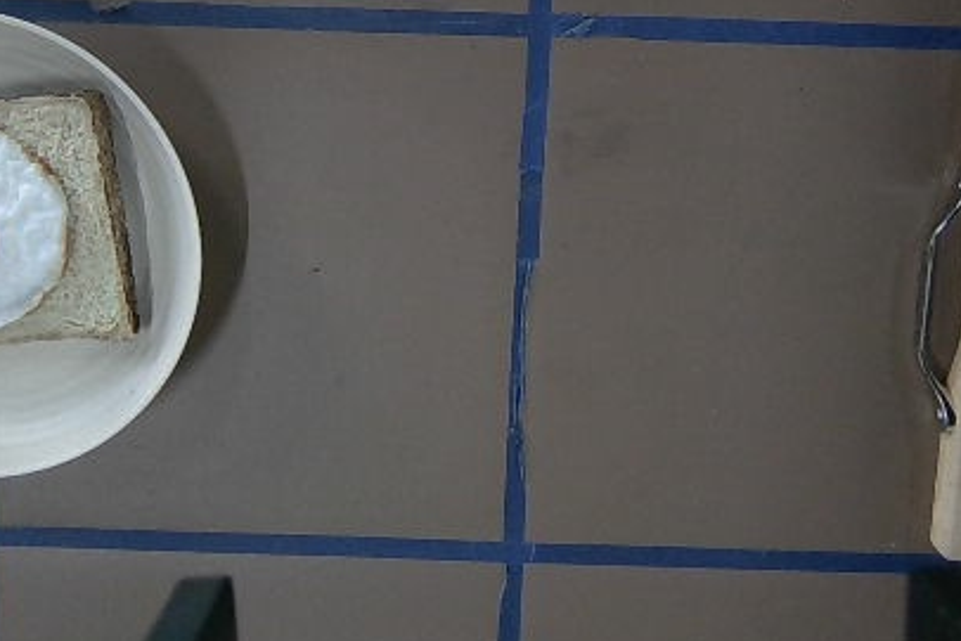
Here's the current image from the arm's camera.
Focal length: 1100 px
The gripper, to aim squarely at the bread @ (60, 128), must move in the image up.
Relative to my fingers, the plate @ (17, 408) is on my left.
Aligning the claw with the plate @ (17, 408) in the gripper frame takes 218 mm to the left and 70 mm down.
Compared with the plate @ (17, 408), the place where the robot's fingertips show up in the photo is lower.
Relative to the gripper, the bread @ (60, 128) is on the left.
